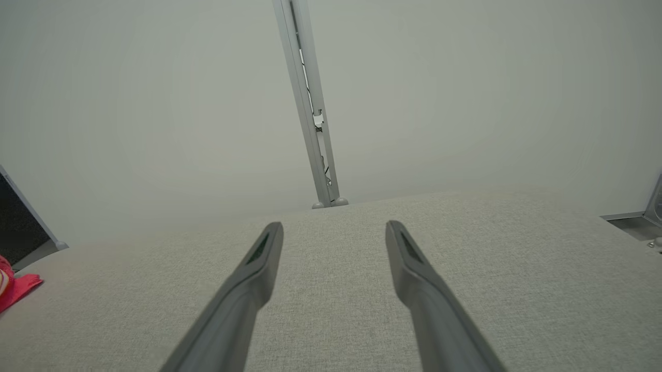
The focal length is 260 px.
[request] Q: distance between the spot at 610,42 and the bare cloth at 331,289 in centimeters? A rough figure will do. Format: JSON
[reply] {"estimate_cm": 84}
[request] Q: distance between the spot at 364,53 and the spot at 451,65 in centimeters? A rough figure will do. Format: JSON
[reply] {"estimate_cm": 21}
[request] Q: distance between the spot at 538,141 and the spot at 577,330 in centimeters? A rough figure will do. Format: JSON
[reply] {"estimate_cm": 64}
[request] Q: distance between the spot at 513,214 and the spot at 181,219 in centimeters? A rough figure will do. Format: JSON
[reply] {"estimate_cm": 89}
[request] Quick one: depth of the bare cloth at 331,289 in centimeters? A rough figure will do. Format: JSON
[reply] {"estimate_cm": 28}
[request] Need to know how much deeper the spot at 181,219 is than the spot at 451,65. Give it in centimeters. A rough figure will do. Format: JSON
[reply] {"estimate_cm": 24}
